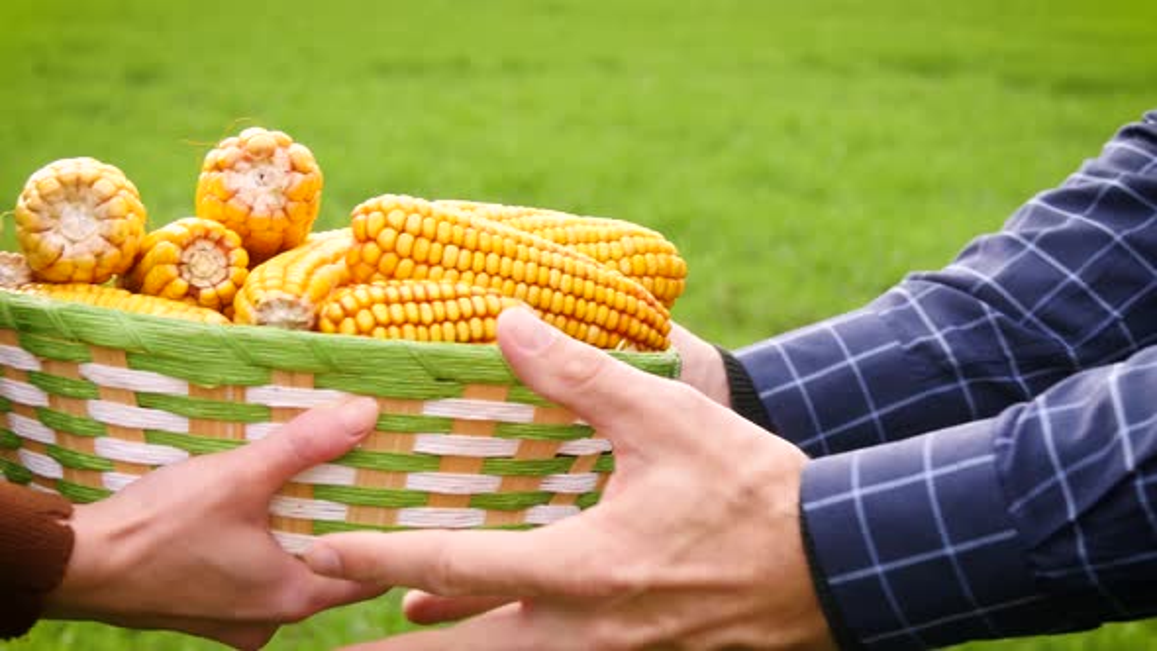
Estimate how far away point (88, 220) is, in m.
0.907
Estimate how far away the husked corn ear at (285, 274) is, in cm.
88.5
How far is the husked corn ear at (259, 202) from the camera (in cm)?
93.2
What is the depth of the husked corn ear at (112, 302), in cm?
89.7
